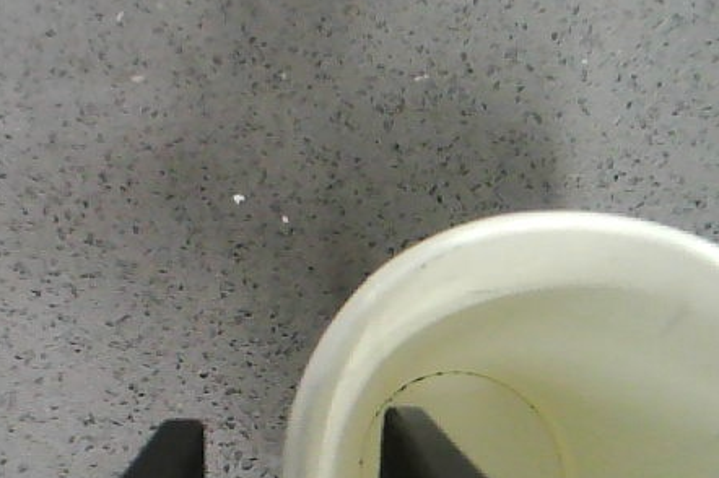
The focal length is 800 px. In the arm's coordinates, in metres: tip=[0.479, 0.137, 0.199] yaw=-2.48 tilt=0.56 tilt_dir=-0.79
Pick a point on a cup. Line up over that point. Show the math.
Cup: at (615, 365)
Going straight down, the gripper lands at: (288, 467)
Error right in the image ~ 0.062 m
Error up in the image ~ 0.018 m
Image right, in the arm's axes = (cos(yaw), sin(yaw)) = (cos(-2.48), sin(-2.48)) = (-0.789, -0.614)
Image up, in the arm's axes = (-sin(yaw), cos(yaw)) = (0.614, -0.789)
Move = error right * image right + error up * image up = 0.062 * (-0.789, -0.614) + 0.018 * (0.614, -0.789) = (-0.038, -0.052) m
New position = tip + move = (0.479, 0.137) + (-0.038, -0.052) = (0.441, 0.085) m
Distance to move = sqrt((-0.038)**2 + (-0.052)**2) = 0.064 m
Already lined up (within 0.02 m)? 0.064 >= 0.02, so no
